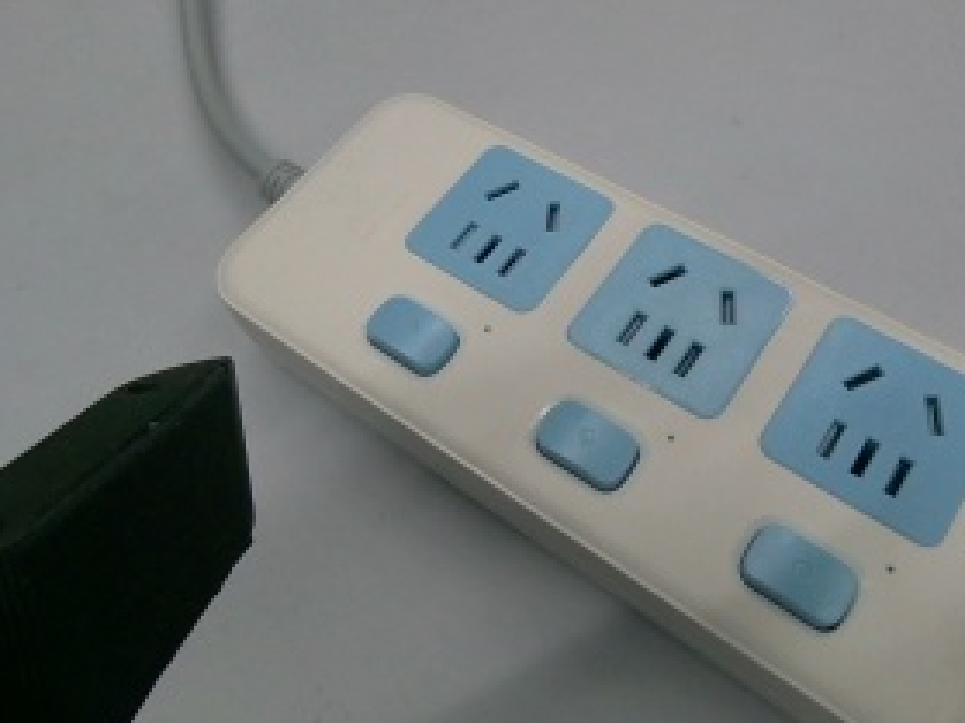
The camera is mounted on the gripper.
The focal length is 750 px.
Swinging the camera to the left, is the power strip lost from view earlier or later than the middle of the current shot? earlier
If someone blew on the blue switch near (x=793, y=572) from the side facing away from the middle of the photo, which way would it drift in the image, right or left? left
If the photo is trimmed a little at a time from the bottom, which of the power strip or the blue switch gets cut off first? the blue switch
